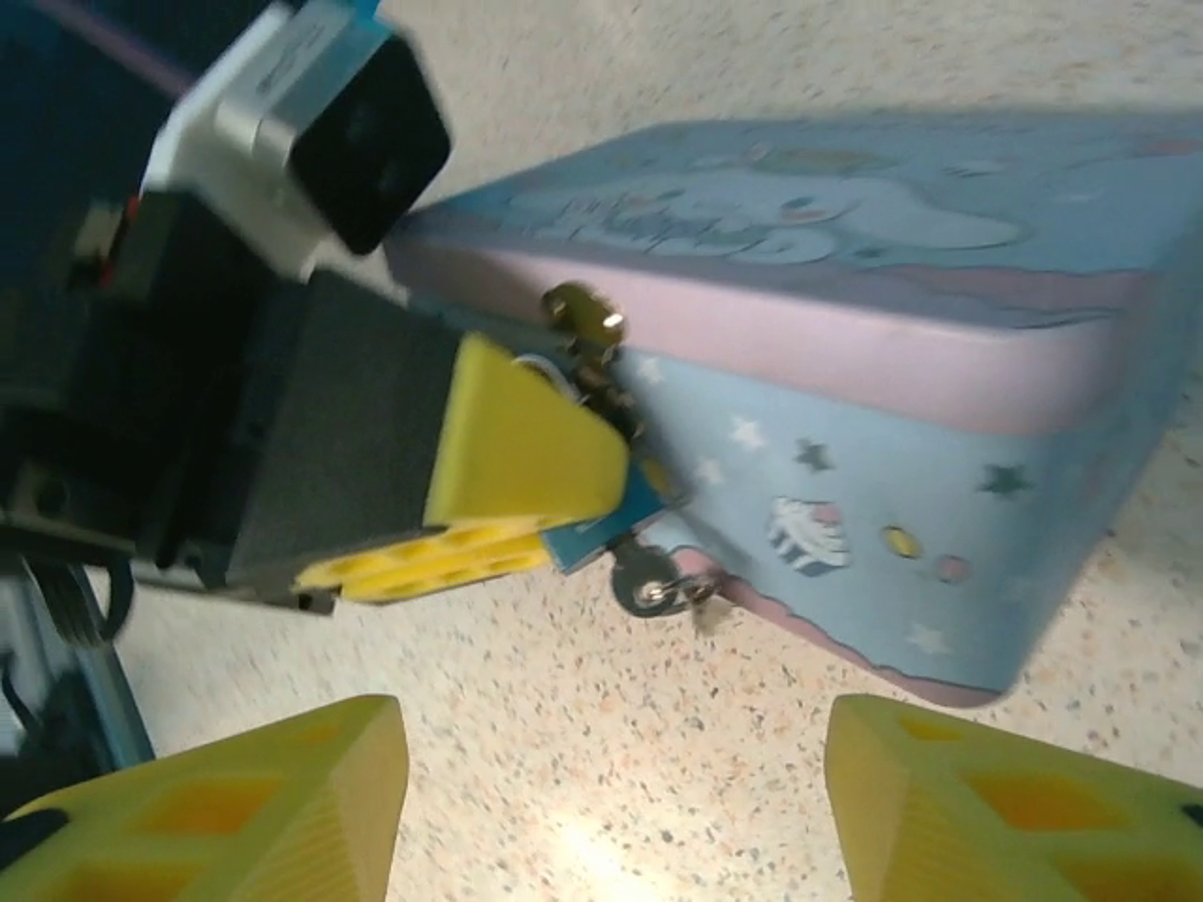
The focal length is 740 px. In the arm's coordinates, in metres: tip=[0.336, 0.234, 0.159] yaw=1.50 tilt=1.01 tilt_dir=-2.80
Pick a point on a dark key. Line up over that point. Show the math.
Dark key: at (649, 587)
Where the gripper would land: (900, 765)
Gap right in the image ≈ -0.016 m
Gap up in the image ≈ 0.030 m
Image right, in the arm's axes = (cos(yaw), sin(yaw)) = (cos(1.50), sin(1.50)) = (0.071, 0.997)
Image up, in the arm's axes = (-sin(yaw), cos(yaw)) = (-0.997, 0.071)
Move = gap right × image right + gap up × image up = -0.016 × (0.071, 0.997) + 0.030 × (-0.997, 0.071) = (-0.031, -0.014) m
Target = tip + move = (0.336, 0.234) + (-0.031, -0.014) = (0.305, 0.220) m
Length of the move = √((-0.031)² + (-0.014)²) = 0.034 m
Lined up already (within 0.02 m)? 0.034 ≥ 0.02, so no
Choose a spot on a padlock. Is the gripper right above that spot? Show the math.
Padlock: at (583, 318)
Where the gripper would land: (900, 765)
Gap right in the image ≈ -0.016 m
Gap up in the image ≈ 0.079 m
Image right, in the arm's axes = (cos(yaw), sin(yaw)) = (cos(1.50), sin(1.50)) = (0.071, 0.997)
Image up, in the arm's axes = (-sin(yaw), cos(yaw)) = (-0.997, 0.071)
Move = gap right × image right + gap up × image up = -0.016 × (0.071, 0.997) + 0.079 × (-0.997, 0.071) = (-0.080, -0.010) m
Target = tip + move = (0.336, 0.234) + (-0.080, -0.010) = (0.256, 0.224) m
Length of the move = √((-0.080)² + (-0.010)²) = 0.081 m
Lined up (within 0.02 m)? 0.081 ≥ 0.02, so no
